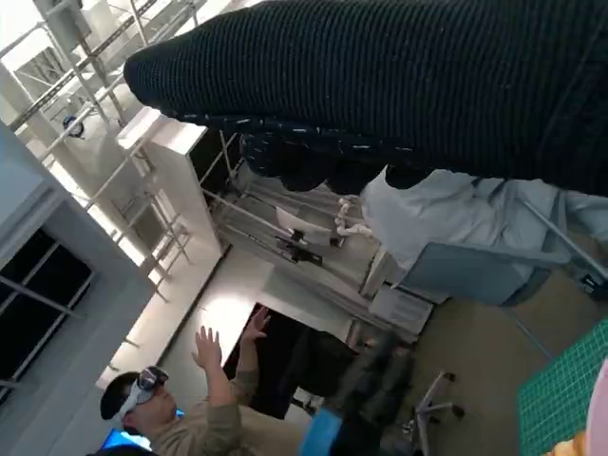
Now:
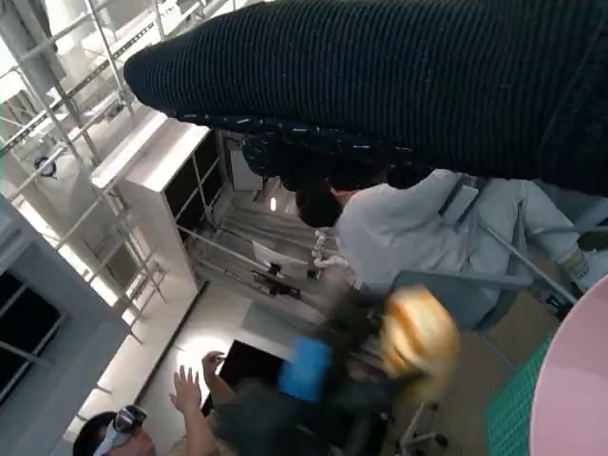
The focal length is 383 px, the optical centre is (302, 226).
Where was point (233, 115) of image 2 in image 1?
on the gripper
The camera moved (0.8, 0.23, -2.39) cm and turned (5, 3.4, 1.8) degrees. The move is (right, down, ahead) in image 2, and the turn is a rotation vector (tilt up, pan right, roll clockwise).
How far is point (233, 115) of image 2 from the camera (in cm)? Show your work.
Same point in image 1: it moves with the camera, so can't triangulate
Depth by eye ~ 9.8 cm
